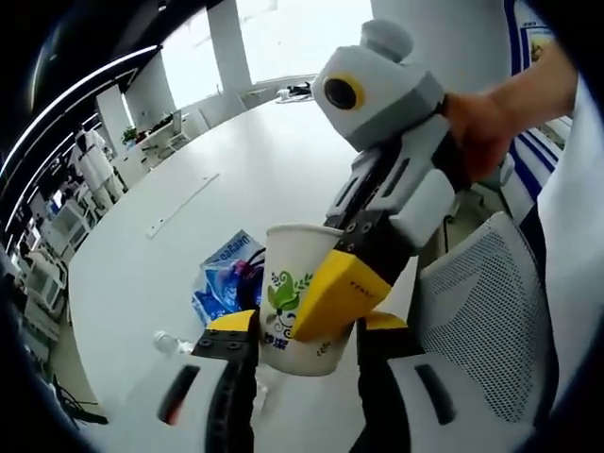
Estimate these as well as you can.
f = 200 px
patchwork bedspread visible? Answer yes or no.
No
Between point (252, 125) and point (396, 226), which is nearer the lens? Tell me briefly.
Between point (396, 226) and point (252, 125), the one that comes first in depth is point (396, 226).
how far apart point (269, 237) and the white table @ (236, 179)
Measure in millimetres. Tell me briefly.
Point (269, 237) and the white table @ (236, 179) are 472 millimetres apart.
